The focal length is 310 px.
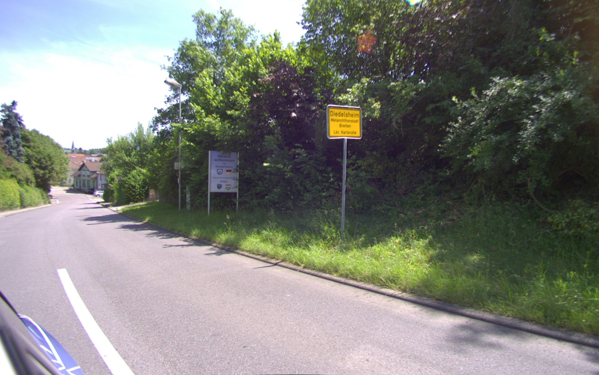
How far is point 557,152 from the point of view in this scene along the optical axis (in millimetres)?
5444

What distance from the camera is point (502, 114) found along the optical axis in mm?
6290

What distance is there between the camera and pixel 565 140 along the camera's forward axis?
214 inches

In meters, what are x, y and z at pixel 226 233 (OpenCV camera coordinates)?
(-1.96, 1.31, 8.89)

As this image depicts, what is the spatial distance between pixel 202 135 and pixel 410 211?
28.6 ft

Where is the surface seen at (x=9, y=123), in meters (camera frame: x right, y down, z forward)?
(-43.84, -9.42, 47.80)

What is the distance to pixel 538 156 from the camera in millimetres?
5477

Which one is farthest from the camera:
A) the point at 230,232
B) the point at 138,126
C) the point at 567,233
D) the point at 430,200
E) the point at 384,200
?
the point at 138,126

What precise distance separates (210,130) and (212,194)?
2.91 m

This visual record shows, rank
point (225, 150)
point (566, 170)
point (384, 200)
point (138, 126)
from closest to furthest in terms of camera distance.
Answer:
point (566, 170)
point (384, 200)
point (225, 150)
point (138, 126)

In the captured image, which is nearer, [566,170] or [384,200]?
[566,170]

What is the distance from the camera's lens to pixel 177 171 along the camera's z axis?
56.1ft

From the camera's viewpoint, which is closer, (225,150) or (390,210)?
(390,210)

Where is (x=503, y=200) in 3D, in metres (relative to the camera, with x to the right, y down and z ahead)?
(4.25, 0.27, 6.35)

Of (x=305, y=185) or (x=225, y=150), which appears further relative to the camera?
(x=225, y=150)

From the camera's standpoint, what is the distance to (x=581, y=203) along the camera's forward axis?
5.14m

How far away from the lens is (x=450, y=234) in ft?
19.7

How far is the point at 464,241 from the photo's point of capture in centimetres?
561

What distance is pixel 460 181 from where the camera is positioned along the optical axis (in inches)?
297

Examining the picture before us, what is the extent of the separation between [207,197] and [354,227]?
25.8 ft

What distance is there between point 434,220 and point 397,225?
0.76m

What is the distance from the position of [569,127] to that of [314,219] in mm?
5433

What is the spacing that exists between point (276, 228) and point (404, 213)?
10.5 feet
